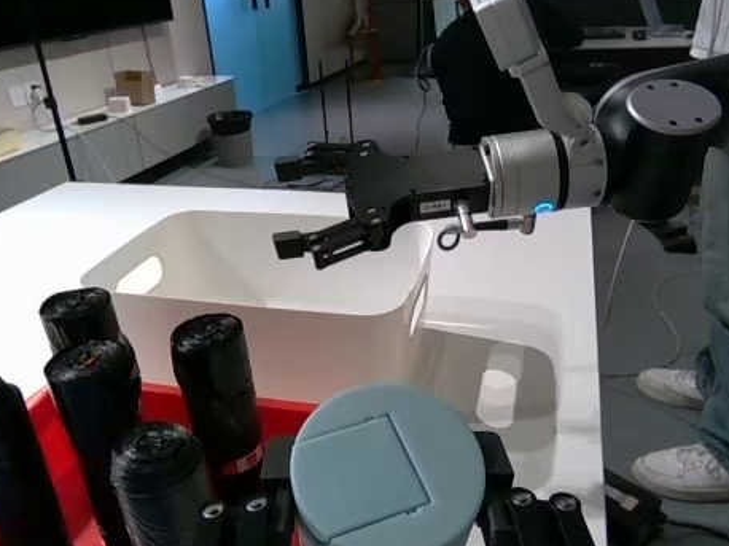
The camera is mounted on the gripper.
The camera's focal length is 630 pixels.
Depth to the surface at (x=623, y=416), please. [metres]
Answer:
Close to 1.409 metres.
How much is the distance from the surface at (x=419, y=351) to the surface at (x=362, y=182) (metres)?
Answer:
About 0.243 metres.
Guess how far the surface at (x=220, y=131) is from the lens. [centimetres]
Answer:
About 343.1 centimetres from the camera.
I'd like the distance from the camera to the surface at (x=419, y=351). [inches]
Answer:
Its depth is about 24.6 inches.
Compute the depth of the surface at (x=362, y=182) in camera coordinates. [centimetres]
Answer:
Estimated at 43.7 centimetres.
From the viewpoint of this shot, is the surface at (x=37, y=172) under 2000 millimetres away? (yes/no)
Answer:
no
